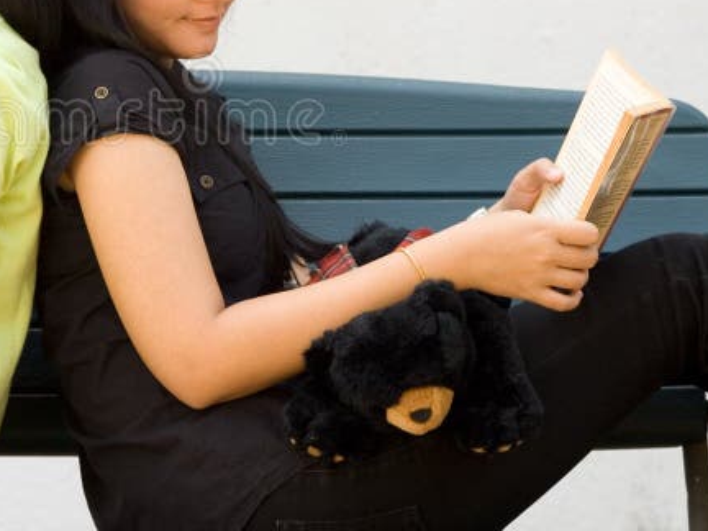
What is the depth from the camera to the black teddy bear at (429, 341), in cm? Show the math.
Edge pixels: (284, 407), (542, 407)
Real size across the line of sight ≈ 21.4 cm
Apparent size = 542 - 284 = 258 px
Focal length ≈ 5410 px
Distance from the camera = focal length · real size / apparent size = 5410 · 21.4 / 258 = 448.7 cm
